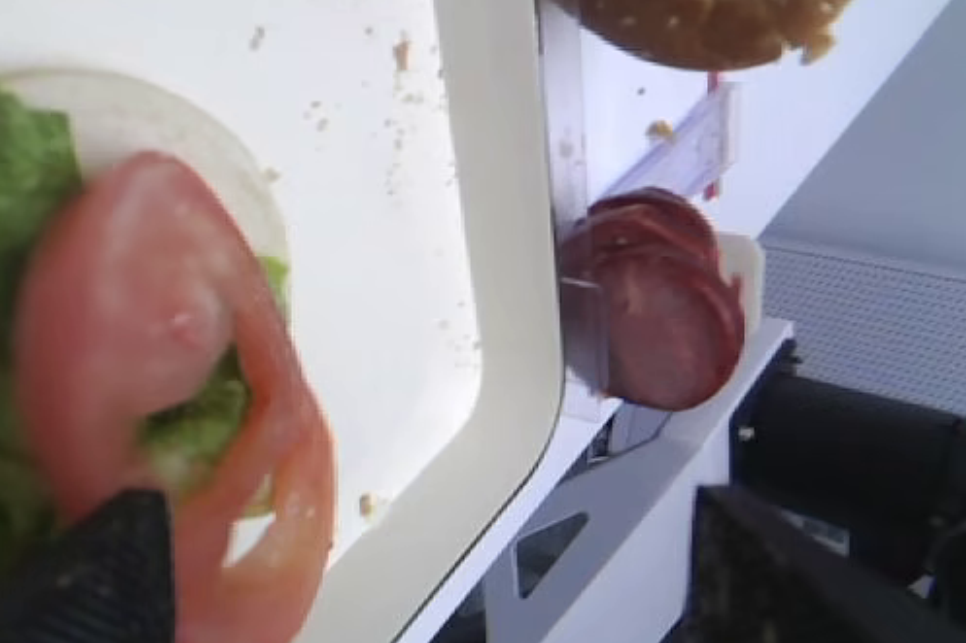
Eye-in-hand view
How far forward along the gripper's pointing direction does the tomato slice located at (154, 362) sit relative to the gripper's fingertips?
Depth-wise, along the approach, the tomato slice located at (154, 362) lies in front of the fingers by 0.027 meters.
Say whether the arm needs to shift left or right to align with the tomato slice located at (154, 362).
Aligning the TCP with the tomato slice located at (154, 362) requires a shift to the left.
